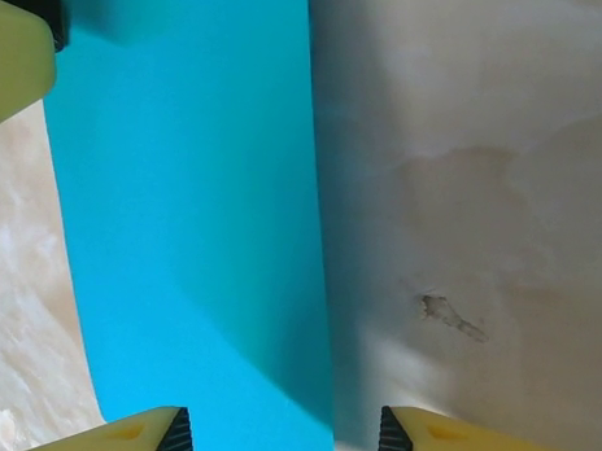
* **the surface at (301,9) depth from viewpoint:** 92 mm
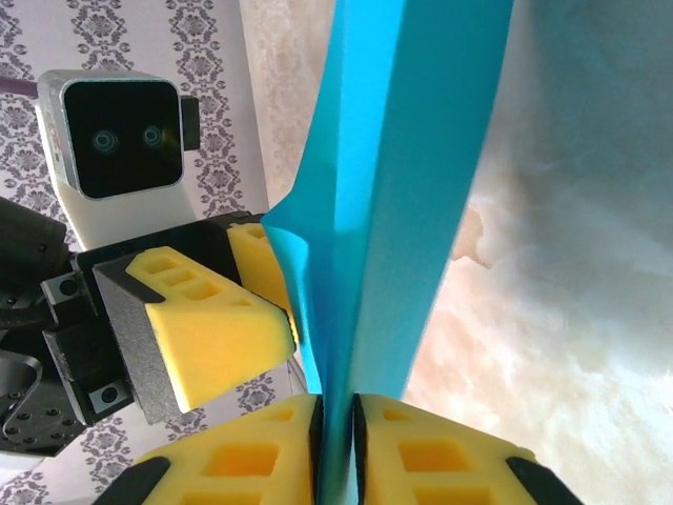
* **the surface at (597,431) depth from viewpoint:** 142 mm
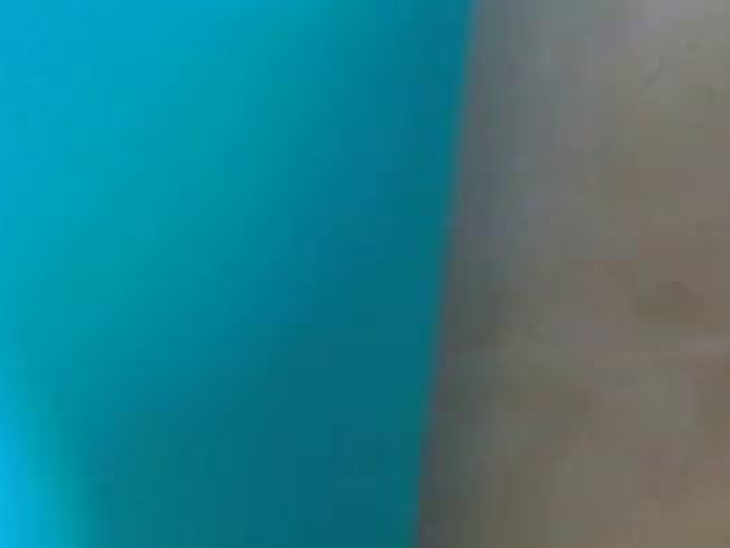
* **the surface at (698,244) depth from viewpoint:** 77 mm
